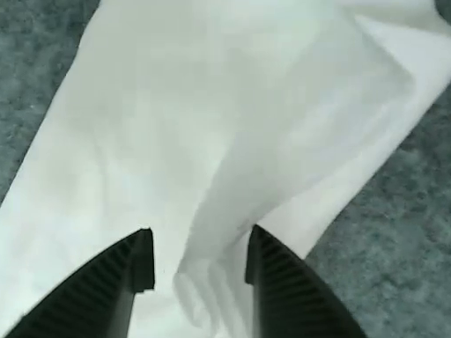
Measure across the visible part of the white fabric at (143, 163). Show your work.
Actual size: about 12.9 cm
Edge pixels: (46, 117), (312, 244)
Apparent size = sqrt((312 - 46)^2 + (244 - 117)^2) = 295 px
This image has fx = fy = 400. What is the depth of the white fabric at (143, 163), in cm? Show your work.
Distance = focal length * actual size / apparent size = 400 * 12.9 / 295 = 17.5 cm
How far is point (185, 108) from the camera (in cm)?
16.5
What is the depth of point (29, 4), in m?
0.158
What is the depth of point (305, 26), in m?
0.155
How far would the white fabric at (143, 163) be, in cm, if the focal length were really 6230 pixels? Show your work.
Distance = focal length * actual size / apparent size = 6230 * 12.9 / 295 = 272.4 cm
